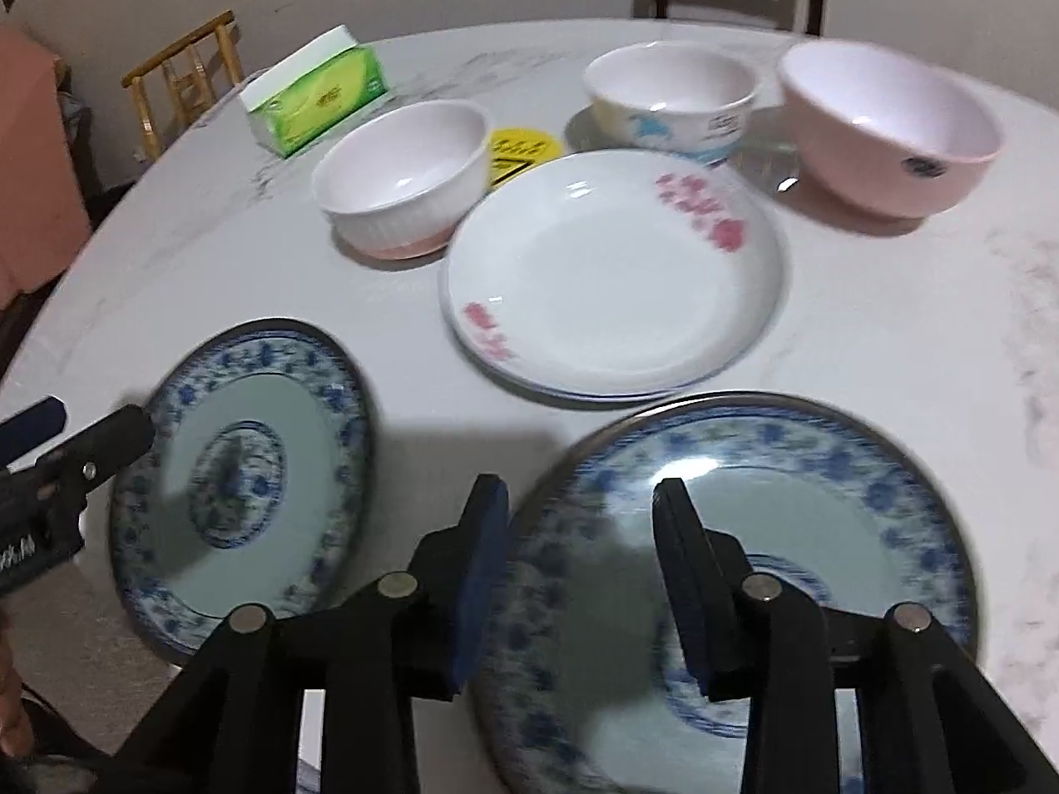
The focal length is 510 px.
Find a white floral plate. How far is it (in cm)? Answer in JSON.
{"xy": [611, 275], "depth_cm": 27.6}
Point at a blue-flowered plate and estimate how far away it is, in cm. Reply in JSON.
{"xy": [597, 725], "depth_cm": 14.8}
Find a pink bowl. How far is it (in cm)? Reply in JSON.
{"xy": [888, 166], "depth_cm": 21.3}
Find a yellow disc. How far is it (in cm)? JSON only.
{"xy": [514, 146], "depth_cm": 36.3}
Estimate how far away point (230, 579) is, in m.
0.186
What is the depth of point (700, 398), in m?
0.202
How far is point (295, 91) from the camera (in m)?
0.391
